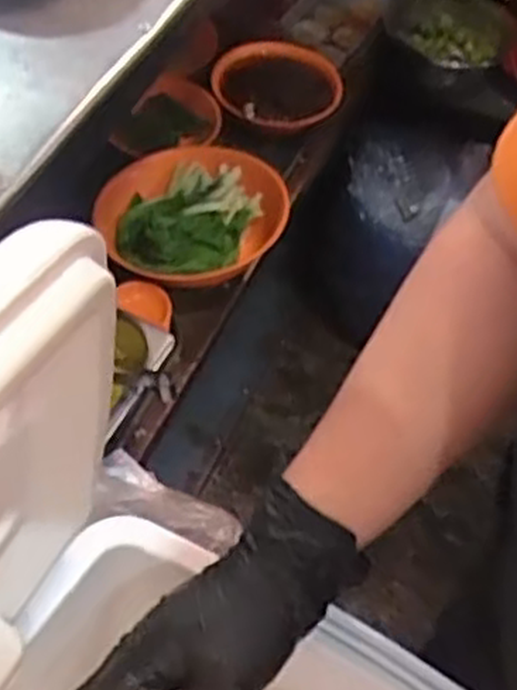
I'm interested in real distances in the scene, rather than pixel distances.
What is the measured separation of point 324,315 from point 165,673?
1185mm

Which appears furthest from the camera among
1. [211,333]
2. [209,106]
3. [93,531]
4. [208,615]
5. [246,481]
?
[246,481]

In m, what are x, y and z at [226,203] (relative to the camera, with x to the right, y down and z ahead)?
(-0.038, -0.168, 1.019)

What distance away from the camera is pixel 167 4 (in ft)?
1.595

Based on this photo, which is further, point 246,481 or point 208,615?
point 246,481

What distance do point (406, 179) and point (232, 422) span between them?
1.633ft

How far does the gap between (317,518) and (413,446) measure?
0.058m

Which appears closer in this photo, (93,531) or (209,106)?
(93,531)

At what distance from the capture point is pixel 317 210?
150.7cm

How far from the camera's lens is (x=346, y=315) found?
1592 millimetres

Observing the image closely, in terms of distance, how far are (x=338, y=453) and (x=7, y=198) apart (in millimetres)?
200

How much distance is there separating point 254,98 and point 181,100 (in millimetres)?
98

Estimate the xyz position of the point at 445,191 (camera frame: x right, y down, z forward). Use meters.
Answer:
(0.303, -0.251, 1.418)

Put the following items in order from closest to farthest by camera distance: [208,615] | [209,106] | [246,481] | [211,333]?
[208,615] < [211,333] < [209,106] < [246,481]

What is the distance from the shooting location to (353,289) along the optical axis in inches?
62.05

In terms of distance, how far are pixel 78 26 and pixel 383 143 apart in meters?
1.005

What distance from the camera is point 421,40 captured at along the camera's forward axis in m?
1.319

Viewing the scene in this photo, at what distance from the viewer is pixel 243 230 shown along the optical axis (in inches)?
39.28

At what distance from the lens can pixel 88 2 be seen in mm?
475

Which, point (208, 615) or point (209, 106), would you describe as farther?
point (209, 106)

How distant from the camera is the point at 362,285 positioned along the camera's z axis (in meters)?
1.583

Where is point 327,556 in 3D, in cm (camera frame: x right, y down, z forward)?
(3.3, 10.2, 42.2)

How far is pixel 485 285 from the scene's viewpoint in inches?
15.84
